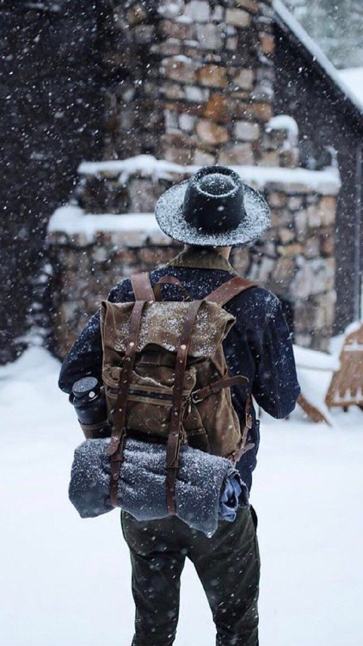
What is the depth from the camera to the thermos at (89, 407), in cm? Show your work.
Edges: (83, 377), (97, 438)
Physical span across the line of sight ≈ 16.3 cm
Span in the image = √((97 − 83)² + (438 − 377)²) = 63 px
Focal length ≈ 1490 px
Distance = focal length × physical span / span in the image = 1490 × 16.3 / 63 = 385.5 cm
